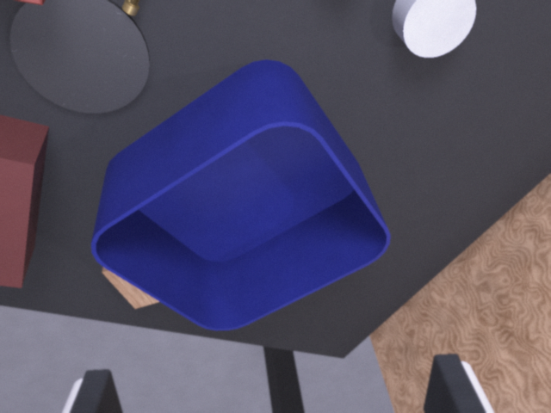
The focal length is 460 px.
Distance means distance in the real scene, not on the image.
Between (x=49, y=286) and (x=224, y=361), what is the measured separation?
2058 millimetres

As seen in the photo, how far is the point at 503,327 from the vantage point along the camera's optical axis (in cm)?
54.1

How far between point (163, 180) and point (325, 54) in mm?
149

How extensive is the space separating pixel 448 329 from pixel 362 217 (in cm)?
29.8

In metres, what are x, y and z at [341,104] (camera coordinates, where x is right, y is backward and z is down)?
(0.053, -0.366, -0.082)

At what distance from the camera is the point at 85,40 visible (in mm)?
300

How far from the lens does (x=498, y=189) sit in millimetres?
462

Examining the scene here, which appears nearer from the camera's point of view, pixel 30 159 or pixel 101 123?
pixel 30 159

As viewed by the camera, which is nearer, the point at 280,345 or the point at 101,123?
the point at 101,123

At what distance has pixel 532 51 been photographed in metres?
0.36

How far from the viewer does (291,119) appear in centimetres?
27.6

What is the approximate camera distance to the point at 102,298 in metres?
0.49

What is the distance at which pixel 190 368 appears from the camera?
7.827 ft

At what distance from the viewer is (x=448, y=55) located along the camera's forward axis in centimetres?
35.0

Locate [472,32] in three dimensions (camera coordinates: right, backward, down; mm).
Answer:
(146, -340, -130)

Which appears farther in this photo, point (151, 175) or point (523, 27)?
point (523, 27)

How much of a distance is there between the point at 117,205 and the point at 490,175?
346 mm
